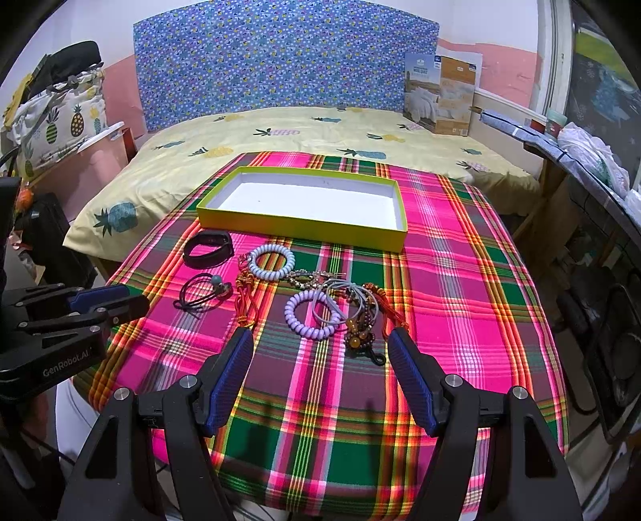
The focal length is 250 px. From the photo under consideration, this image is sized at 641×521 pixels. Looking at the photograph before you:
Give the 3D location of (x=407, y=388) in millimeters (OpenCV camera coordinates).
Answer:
(36, 49, 88)

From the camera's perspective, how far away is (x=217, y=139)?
0.881 metres

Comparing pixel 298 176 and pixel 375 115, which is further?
pixel 375 115

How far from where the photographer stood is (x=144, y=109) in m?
0.995

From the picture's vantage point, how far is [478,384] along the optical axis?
0.176 meters

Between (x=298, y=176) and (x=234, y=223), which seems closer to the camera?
(x=234, y=223)

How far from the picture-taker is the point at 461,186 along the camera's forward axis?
0.463 metres

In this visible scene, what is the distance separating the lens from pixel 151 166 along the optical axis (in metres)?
0.691

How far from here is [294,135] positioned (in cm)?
92.1

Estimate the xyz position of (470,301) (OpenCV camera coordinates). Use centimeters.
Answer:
(17.8, 3.8, 24.9)

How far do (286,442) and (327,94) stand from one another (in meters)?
1.672

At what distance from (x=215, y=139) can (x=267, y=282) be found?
92.2cm

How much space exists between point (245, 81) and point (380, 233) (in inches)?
56.76

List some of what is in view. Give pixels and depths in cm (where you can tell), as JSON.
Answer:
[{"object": "pale coil bracelet", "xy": [270, 263]}, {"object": "desk", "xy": [460, 281], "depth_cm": 27.1}, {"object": "yellow tray", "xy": [300, 227], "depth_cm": 29.5}]

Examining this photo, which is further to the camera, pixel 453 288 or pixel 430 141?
pixel 430 141

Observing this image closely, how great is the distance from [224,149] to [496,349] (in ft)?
3.095

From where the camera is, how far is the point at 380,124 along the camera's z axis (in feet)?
3.837

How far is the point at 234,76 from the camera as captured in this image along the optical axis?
41.84 inches
